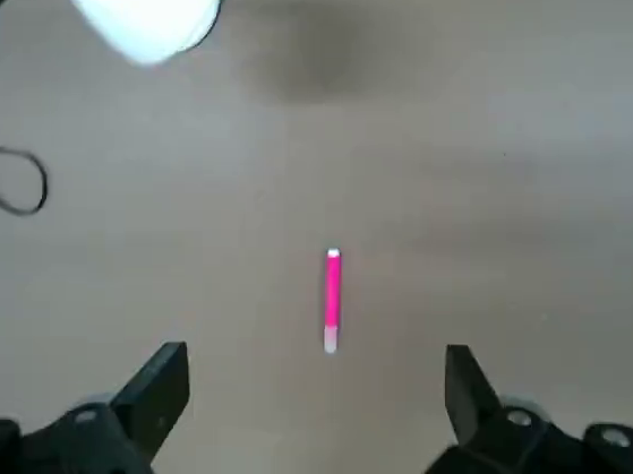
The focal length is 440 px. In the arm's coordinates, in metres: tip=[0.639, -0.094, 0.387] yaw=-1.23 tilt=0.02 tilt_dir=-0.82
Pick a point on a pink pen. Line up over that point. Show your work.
Pink pen: at (333, 298)
Going straight down, the gripper lands at: (334, 213)
Error right in the image ≈ -0.001 m
Error up in the image ≈ -0.106 m
Image right, in the arm's axes = (cos(yaw), sin(yaw)) = (cos(-1.23), sin(-1.23)) = (0.334, -0.942)
Image up, in the arm's axes = (-sin(yaw), cos(yaw)) = (0.942, 0.334)
Move = error right · image right + error up · image up = -0.001 · (0.334, -0.942) + (-0.106) · (0.942, 0.334) = (-0.100, -0.034) m
New position = tip + move = (0.639, -0.094) + (-0.100, -0.034) = (0.539, -0.128) m
Distance to move = √((-0.100)² + (-0.034)²) = 0.106 m
Lined up to begin with (within 0.02 m)? 0.106 ≥ 0.02, so no
